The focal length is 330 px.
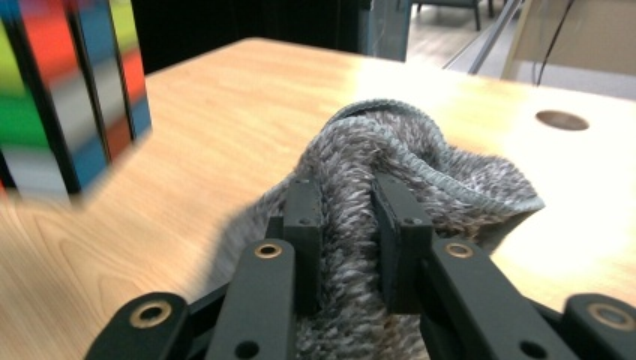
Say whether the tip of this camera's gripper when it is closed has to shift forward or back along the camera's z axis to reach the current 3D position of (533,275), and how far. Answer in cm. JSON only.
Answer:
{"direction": "forward", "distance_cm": 9.1}

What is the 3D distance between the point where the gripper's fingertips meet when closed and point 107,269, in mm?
200

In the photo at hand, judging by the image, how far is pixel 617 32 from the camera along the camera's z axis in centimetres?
114.7

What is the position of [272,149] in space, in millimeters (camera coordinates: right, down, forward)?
(-46, -31, 334)

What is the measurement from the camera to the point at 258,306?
5.4 centimetres

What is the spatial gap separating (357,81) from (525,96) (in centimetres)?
21.1

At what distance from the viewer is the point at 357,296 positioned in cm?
8.1

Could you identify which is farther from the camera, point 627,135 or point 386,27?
point 386,27

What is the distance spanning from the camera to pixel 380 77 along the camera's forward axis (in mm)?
465

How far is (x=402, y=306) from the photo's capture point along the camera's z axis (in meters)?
0.08

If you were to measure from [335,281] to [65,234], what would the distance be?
0.27m

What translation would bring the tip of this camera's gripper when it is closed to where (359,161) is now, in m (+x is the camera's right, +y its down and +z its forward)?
(0.004, -0.012, -0.017)

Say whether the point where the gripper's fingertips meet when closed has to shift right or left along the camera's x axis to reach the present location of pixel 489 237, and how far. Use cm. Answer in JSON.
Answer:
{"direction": "right", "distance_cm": 4.8}

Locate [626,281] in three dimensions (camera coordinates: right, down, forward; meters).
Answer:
(0.188, 0.062, 0.197)

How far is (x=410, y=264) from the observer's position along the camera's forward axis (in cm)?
7.3

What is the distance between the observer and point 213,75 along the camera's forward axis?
51.2cm

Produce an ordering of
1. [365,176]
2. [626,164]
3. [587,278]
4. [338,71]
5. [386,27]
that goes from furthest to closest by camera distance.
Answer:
[386,27] > [338,71] > [626,164] > [587,278] > [365,176]

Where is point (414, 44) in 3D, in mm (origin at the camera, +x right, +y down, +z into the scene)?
(774, -1074, 2574)

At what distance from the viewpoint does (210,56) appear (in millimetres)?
591

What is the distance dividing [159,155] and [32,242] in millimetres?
128

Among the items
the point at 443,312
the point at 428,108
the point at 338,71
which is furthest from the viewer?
the point at 338,71

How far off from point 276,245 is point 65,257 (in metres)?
0.24

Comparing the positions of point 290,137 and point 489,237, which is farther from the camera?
point 290,137

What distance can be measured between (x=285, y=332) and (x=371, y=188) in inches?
2.01

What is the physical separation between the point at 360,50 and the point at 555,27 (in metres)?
0.76

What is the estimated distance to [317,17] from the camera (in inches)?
53.89

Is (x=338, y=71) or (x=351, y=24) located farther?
(x=351, y=24)
